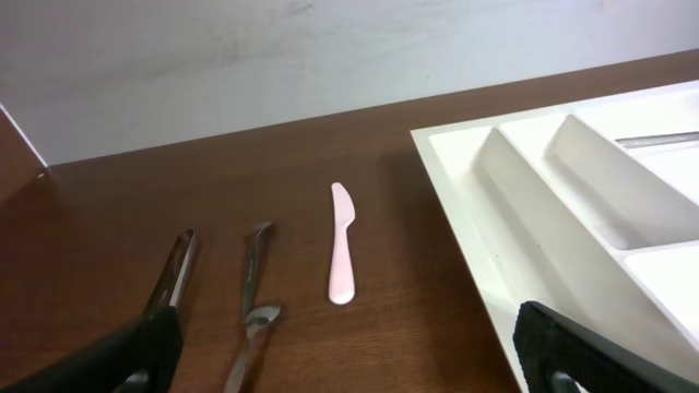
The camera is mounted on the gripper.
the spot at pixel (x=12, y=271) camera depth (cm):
40
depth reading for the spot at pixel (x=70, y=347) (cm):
30
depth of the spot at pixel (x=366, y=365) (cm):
25
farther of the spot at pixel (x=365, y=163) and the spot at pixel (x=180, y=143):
spot at pixel (x=180, y=143)
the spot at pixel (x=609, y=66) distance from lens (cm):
58
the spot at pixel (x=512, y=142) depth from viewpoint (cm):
36
